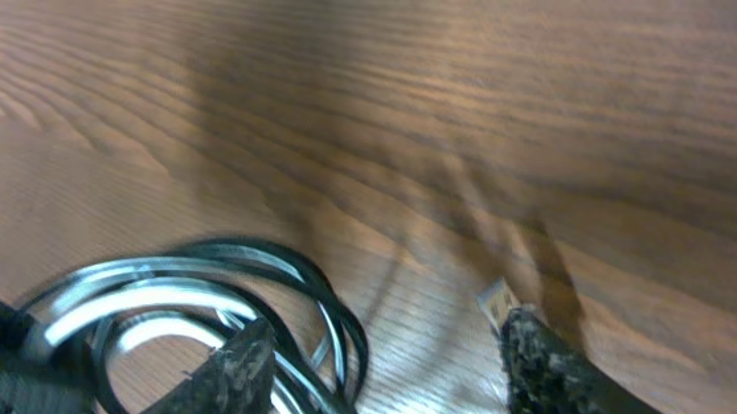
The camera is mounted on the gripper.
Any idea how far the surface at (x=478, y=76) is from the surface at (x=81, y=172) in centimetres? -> 29
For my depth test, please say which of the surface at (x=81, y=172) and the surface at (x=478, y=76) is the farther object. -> surface at (x=81, y=172)
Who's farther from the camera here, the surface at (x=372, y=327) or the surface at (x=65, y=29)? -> surface at (x=65, y=29)
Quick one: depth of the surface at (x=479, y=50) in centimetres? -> 21
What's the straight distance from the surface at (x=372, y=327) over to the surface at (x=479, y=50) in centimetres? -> 14
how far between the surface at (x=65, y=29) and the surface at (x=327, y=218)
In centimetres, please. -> 32
